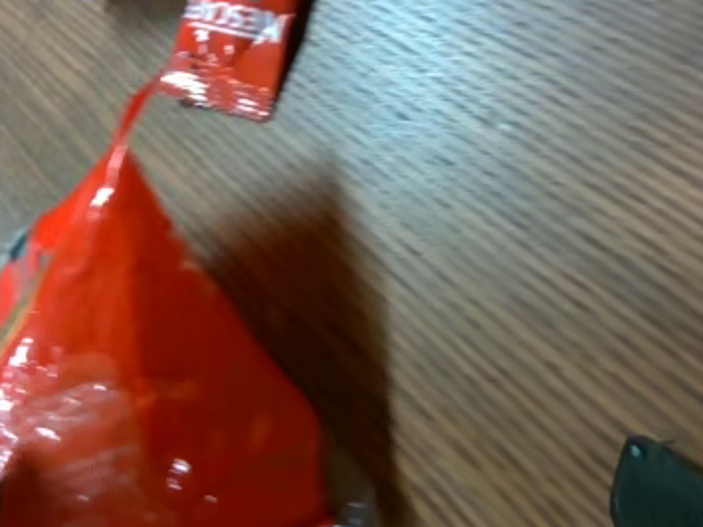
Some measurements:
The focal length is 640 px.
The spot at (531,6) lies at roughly 12 cm from the camera.
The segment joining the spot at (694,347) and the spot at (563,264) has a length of 2 cm.
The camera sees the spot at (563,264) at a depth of 11 cm.
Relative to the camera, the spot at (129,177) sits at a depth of 11 cm.
